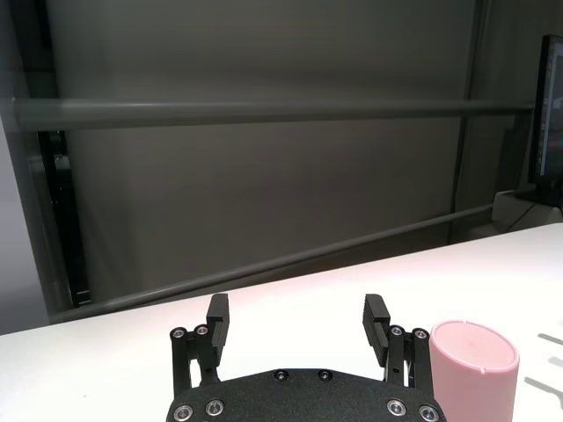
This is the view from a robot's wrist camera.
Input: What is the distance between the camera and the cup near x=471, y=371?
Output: 20 centimeters
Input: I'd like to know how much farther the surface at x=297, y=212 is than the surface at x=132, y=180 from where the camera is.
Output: 26 centimeters
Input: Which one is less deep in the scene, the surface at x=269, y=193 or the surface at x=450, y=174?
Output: the surface at x=269, y=193
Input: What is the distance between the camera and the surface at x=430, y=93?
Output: 122 centimeters
